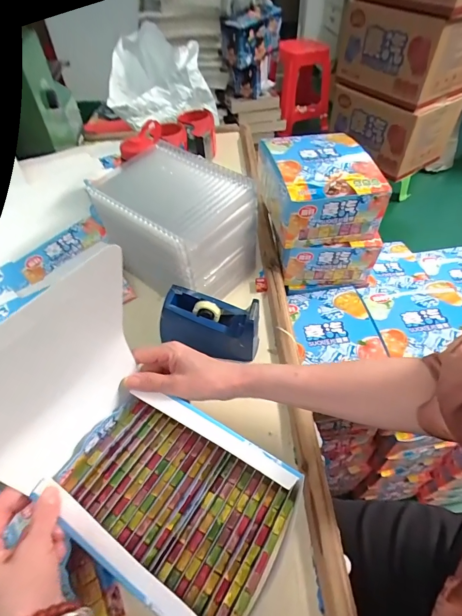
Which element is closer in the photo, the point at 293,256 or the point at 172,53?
the point at 293,256

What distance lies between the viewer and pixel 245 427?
1.444ft

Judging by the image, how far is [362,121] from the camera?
4.677 ft

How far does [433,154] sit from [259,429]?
1575 mm

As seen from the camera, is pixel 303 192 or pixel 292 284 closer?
pixel 303 192

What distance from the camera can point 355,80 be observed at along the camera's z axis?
141.6 centimetres

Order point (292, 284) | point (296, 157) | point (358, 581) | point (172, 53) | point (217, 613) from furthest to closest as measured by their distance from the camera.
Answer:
point (172, 53) → point (292, 284) → point (296, 157) → point (358, 581) → point (217, 613)

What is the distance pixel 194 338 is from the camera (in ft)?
1.60

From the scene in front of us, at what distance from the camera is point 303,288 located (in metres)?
0.63

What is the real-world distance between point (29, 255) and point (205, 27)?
5.635ft

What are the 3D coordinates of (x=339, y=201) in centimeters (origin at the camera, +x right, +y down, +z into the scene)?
(15.5, -15.3, 50.7)

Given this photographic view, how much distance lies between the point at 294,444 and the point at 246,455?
0.373 feet

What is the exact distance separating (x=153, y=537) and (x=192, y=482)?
58 millimetres

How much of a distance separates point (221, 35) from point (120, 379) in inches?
76.42

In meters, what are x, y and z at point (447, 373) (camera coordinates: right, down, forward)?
(0.180, 0.054, 0.294)

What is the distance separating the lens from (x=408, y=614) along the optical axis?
37.2 cm

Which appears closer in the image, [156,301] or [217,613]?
[217,613]

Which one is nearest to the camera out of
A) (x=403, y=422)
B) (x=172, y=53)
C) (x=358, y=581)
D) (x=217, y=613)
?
(x=217, y=613)

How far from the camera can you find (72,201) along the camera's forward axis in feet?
2.12

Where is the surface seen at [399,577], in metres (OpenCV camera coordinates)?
(0.184, 0.294, 0.387)

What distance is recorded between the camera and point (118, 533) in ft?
1.09

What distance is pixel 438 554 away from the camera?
0.39 metres

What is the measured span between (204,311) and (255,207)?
0.17 metres
